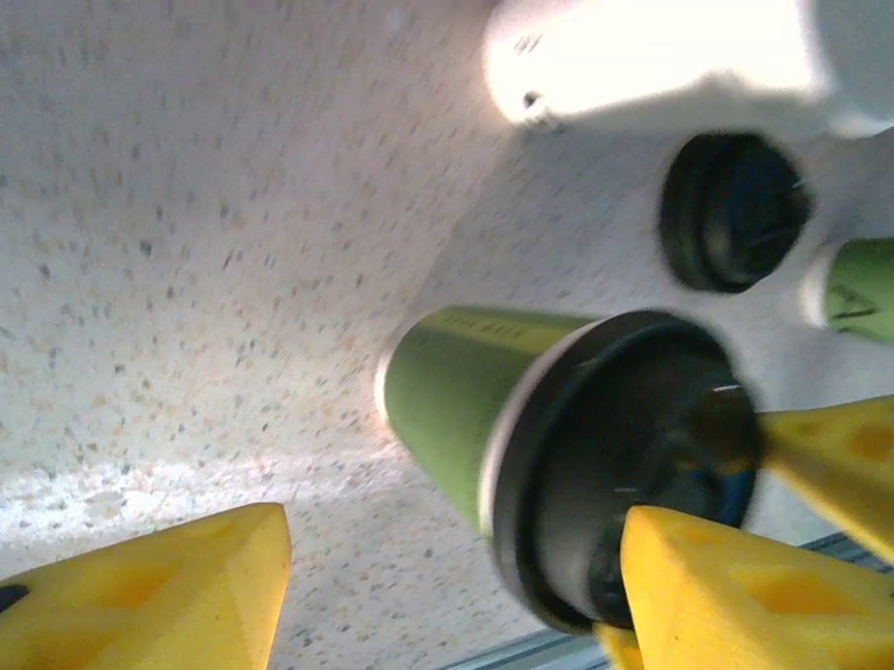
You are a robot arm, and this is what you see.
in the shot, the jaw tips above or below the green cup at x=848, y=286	below
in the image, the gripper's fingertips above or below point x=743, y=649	above
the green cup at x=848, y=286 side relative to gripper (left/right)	right
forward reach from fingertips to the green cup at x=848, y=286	25.9 centimeters
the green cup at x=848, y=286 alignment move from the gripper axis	25.2 centimeters to the right, 5.7 centimeters down
